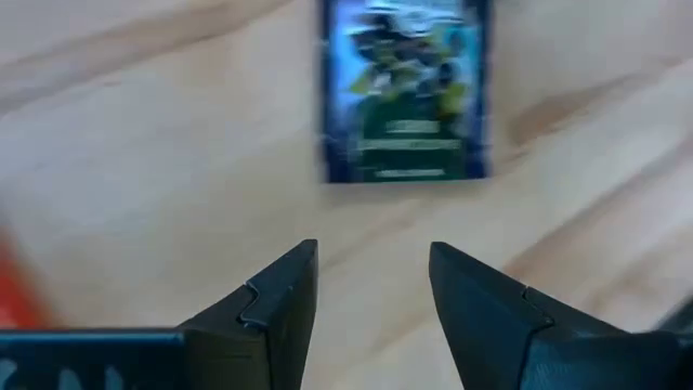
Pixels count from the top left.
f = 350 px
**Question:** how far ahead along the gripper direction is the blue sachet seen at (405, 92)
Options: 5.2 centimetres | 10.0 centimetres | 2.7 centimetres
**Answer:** 2.7 centimetres

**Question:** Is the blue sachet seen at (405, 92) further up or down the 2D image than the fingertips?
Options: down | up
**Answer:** up

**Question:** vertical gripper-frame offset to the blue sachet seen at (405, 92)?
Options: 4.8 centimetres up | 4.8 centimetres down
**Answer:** 4.8 centimetres up

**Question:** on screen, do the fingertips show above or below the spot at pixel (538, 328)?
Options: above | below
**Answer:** above

